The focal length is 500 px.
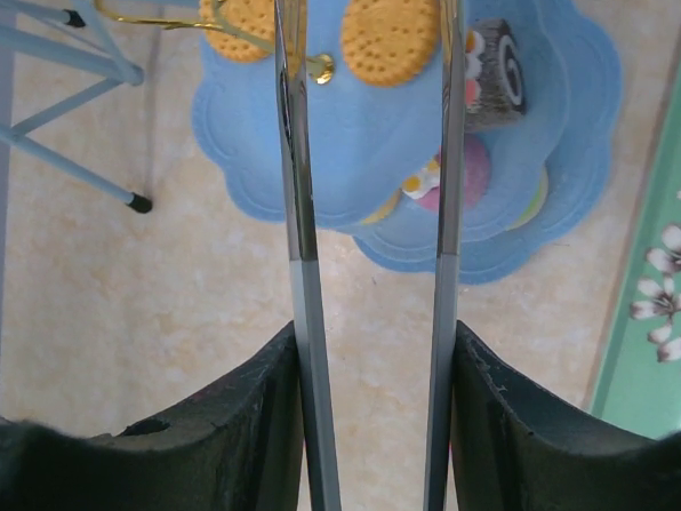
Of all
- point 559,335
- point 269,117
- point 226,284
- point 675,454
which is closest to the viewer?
point 675,454

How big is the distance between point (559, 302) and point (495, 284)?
5.4cm

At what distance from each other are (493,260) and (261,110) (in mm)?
227

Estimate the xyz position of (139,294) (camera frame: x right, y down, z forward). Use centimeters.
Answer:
(-24.0, 4.7, 62.3)

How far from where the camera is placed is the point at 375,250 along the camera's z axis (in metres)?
0.44

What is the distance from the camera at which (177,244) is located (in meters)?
0.58

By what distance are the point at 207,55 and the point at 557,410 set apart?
256 millimetres

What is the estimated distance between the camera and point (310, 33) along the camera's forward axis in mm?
239

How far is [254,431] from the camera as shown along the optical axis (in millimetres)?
83

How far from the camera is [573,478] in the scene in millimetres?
48

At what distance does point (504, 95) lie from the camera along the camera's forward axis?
10.26 inches

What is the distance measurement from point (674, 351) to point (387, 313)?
9.29 inches

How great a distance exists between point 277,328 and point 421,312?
6.40 inches

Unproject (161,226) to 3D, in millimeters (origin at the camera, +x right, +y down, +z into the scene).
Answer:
(-204, -33, 595)

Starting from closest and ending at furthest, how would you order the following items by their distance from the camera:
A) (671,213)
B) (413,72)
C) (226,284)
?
(413,72), (671,213), (226,284)

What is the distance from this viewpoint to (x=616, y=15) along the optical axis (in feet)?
1.13

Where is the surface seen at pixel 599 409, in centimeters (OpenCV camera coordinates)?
(20.4, 12.2, 36.9)

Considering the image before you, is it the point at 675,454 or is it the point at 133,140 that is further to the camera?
the point at 133,140

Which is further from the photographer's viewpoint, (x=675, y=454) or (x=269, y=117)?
(x=269, y=117)

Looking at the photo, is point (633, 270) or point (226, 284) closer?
point (633, 270)

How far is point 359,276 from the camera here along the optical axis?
471 millimetres

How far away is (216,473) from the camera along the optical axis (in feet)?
0.21

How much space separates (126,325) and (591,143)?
561 millimetres
